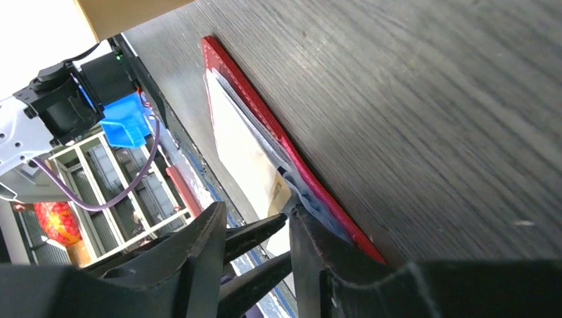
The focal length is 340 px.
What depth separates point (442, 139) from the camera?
64mm

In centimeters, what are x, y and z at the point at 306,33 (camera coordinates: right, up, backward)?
(0.6, 3.1, -8.5)

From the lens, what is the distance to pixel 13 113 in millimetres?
387

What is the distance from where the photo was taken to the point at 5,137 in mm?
380

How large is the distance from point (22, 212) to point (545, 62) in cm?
510.4

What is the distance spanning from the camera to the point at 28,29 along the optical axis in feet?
2.107

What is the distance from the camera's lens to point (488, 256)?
2.71 inches

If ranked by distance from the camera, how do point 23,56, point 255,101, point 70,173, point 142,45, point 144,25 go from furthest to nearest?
point 70,173 > point 23,56 > point 142,45 > point 144,25 > point 255,101

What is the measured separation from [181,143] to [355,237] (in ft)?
1.242

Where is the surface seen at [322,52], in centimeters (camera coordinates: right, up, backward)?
(1.0, 2.6, -8.3)

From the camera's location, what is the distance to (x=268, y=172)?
5.69 inches

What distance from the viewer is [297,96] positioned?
0.105m

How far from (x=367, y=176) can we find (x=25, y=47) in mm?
822

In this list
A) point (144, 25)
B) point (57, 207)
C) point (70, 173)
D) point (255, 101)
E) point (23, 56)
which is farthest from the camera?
point (70, 173)

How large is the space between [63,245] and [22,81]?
3749 mm

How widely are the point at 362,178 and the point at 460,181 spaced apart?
0.109 ft

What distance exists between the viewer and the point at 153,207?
3896 millimetres

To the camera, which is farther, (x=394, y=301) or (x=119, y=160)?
(x=119, y=160)

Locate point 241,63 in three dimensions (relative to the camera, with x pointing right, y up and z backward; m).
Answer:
(-0.016, 0.037, -0.132)

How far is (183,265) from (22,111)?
1.416 ft

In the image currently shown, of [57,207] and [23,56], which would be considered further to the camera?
[57,207]

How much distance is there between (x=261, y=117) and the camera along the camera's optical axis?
0.429ft

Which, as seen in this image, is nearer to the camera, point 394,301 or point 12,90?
point 394,301
